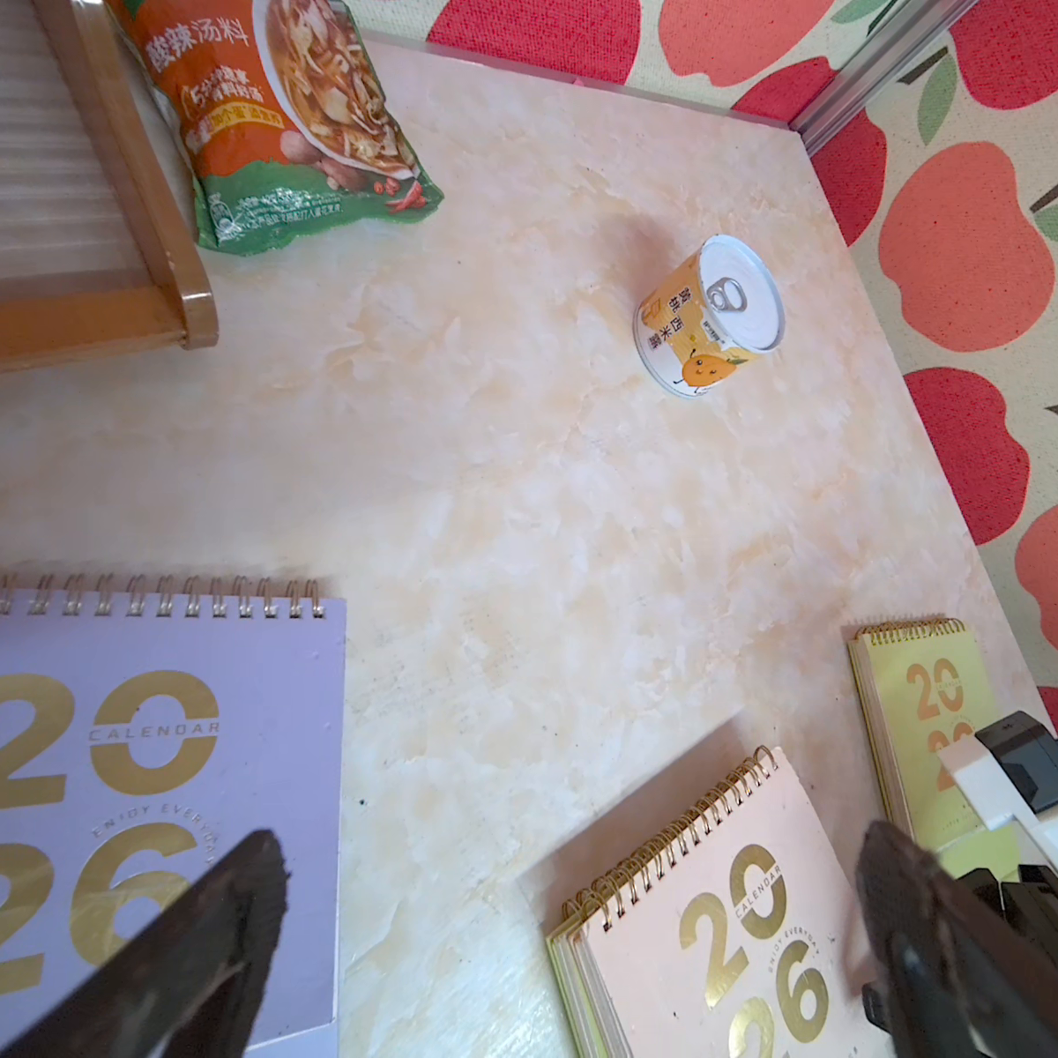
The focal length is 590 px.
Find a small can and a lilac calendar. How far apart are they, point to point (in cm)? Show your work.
Small can: pixel (711, 321), depth ≈ 34.7 cm
Lilac calendar: pixel (0, 758), depth ≈ 17.5 cm
Offset in the image plane ≈ 30.8 cm
Depth offset = 34.7 - 17.5 = 17.2 cm
Distance = sqrt(offset in the image plane^2 + depth offset^2) = sqrt(30.8^2 + 17.2^2) = 35.3 cm
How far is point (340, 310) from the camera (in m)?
0.285
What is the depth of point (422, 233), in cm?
32.3
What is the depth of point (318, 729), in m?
0.220
